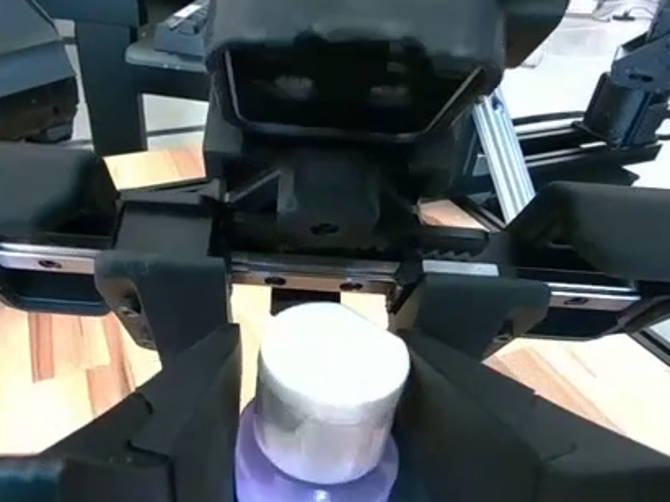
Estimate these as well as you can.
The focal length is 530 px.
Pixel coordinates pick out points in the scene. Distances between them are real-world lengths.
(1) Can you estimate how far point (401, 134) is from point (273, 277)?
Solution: ~5.0 centimeters
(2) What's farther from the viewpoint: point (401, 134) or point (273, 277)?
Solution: point (273, 277)
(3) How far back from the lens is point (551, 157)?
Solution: ~55.5 centimeters
